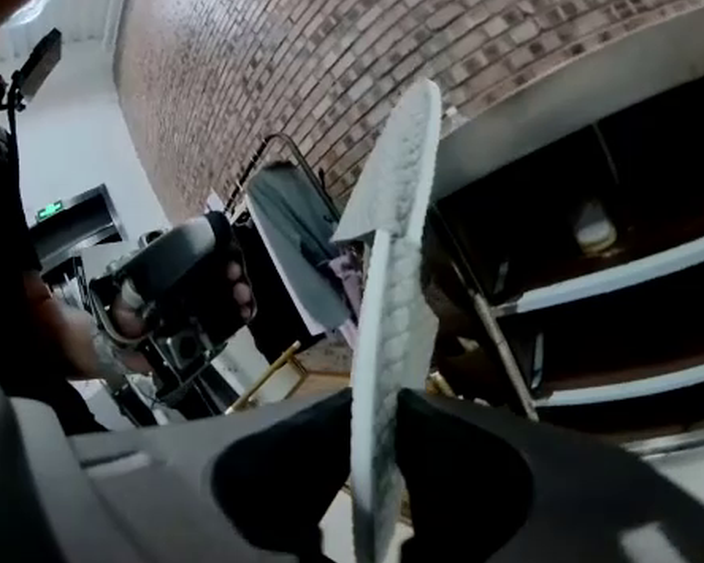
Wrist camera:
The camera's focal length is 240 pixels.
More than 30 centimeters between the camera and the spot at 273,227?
yes
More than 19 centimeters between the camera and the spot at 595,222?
yes
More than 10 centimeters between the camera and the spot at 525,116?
yes
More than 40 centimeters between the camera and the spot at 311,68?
yes
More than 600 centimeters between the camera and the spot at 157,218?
no
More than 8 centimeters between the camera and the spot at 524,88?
yes
